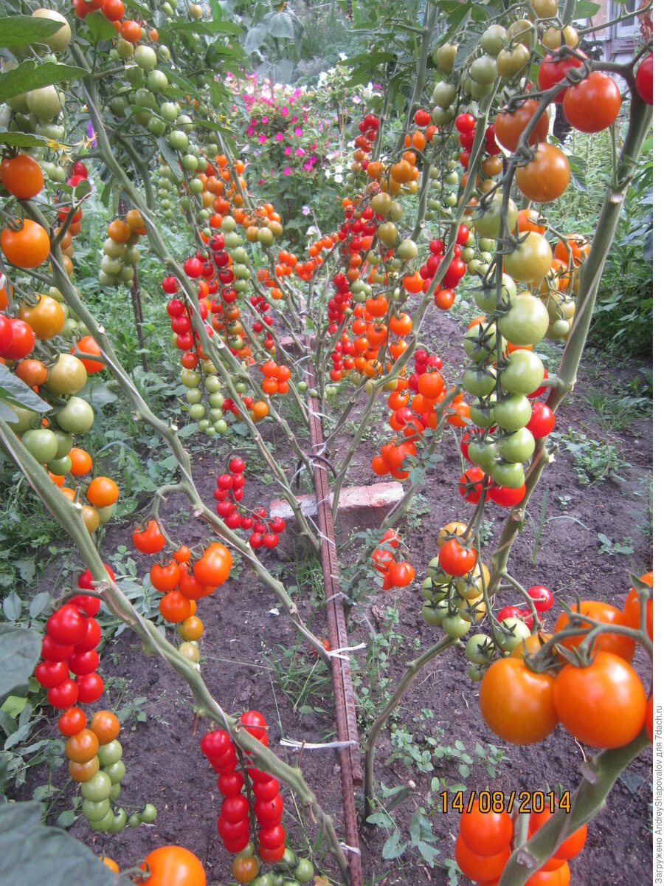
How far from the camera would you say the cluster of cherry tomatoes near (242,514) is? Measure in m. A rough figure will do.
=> 1.16 m
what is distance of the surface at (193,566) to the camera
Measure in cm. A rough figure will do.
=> 75 cm
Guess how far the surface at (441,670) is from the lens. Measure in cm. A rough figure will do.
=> 104 cm
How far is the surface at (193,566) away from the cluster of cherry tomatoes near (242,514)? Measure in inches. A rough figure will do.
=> 16 in
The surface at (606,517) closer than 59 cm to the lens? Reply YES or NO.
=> NO
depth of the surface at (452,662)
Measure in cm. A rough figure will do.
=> 106 cm
